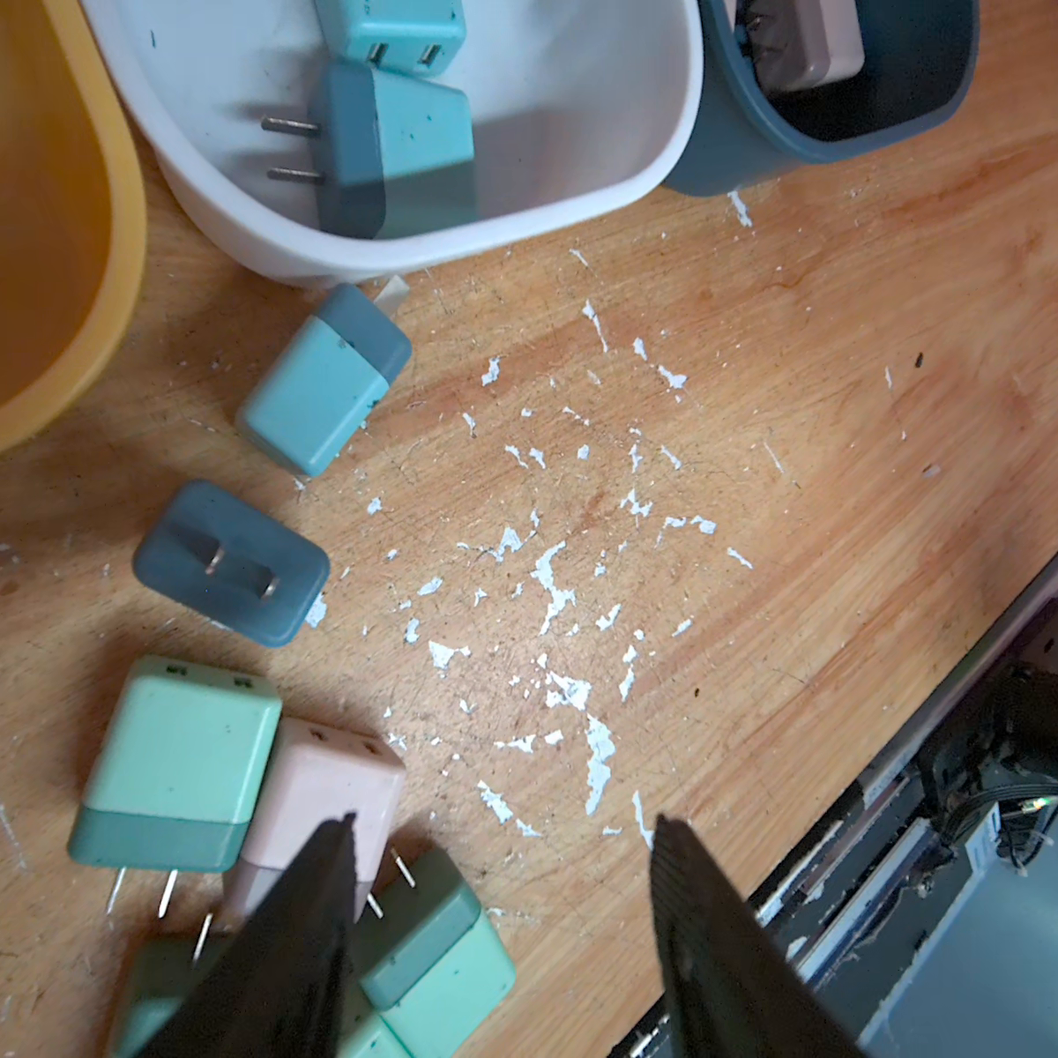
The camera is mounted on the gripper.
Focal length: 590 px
How far does the teal plug at (383, 46) lie from the point of view of this shot, in inches? Roughly is fine. Number only.

7

Does the mint green plug at (178, 773) have a width larger than 1 inch? Yes or no?

Yes

what depth is the mint green plug at (178, 773) at
Report lengths in inches. Roughly is fine. Number only.

6

